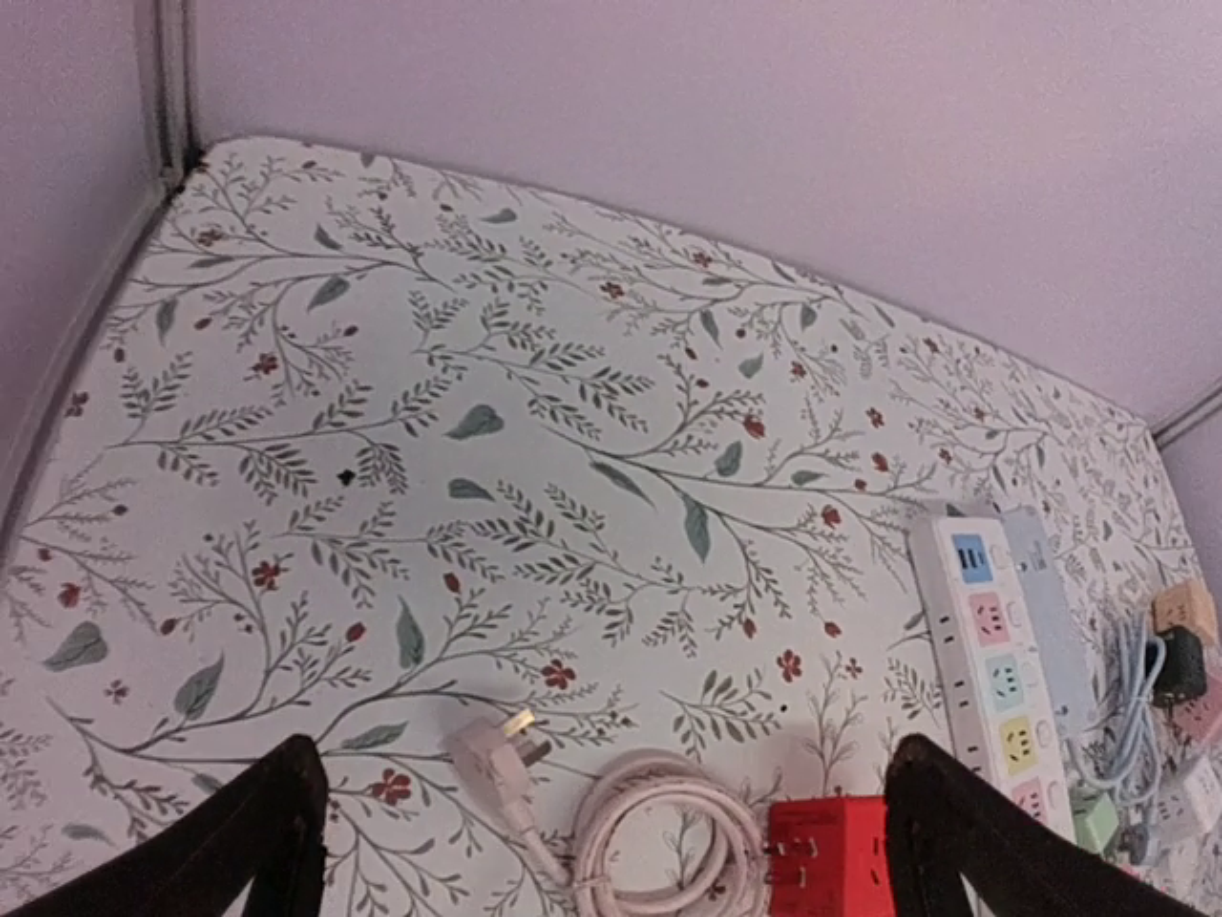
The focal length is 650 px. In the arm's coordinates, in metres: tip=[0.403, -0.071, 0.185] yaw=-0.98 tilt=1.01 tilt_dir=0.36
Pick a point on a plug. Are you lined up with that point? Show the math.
Plug: pixel (489, 753)
Going straight down, the gripper lands at: (455, 790)
Error right in the image ≈ 0.008 m
Error up in the image ≈ 0.015 m
Image right, in the arm's axes = (cos(yaw), sin(yaw)) = (cos(-0.98), sin(-0.98)) = (0.557, -0.830)
Image up, in the arm's axes = (-sin(yaw), cos(yaw)) = (0.830, 0.557)
Move = error right * image right + error up * image up = 0.008 * (0.557, -0.830) + 0.015 * (0.830, 0.557) = (0.017, 0.002) m
New position = tip + move = (0.403, -0.071) + (0.017, 0.002) = (0.420, -0.069) m
Length of the move = sqrt(0.017^2 + 0.002^2) = 0.017 m
Lined up (within 0.02 m)? 0.017 < 0.02, so yes
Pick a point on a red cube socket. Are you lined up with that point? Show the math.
Red cube socket: pixel (825, 841)
Going straight down, the gripper lands at: (455, 790)
Error right in the image ≈ 0.152 m
Error up in the image ≈ -0.026 m
Image right, in the arm's axes = (cos(yaw), sin(yaw)) = (cos(-0.98), sin(-0.98)) = (0.557, -0.830)
Image up, in the arm's axes = (-sin(yaw), cos(yaw)) = (0.830, 0.557)
Move = error right * image right + error up * image up = 0.152 * (0.557, -0.830) + (-0.026) * (0.830, 0.557) = (0.063, -0.141) m
New position = tip + move = (0.403, -0.071) + (0.063, -0.141) = (0.466, -0.212) m
Length of the move = sqrt(0.063^2 + (-0.141)^2) = 0.154 m
Lined up (within 0.02 m)? 0.154 >= 0.02, so no
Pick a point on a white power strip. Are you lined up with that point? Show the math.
White power strip: pixel (995, 688)
Going straight down, the gripper lands at: (455, 790)
Error right in the image ≈ 0.309 m
Error up in the image ≈ 0.044 m
Image right, in the arm's axes = (cos(yaw), sin(yaw)) = (cos(-0.98), sin(-0.98)) = (0.557, -0.830)
Image up, in the arm's axes = (-sin(yaw), cos(yaw)) = (0.830, 0.557)
Move = error right * image right + error up * image up = 0.309 * (0.557, -0.830) + 0.044 * (0.830, 0.557) = (0.209, -0.232) m
New position = tip + move = (0.403, -0.071) + (0.209, -0.232) = (0.612, -0.303) m
Length of the move = sqrt(0.209^2 + (-0.232)^2) = 0.312 m
Lined up (within 0.02 m)? 0.312 >= 0.02, so no
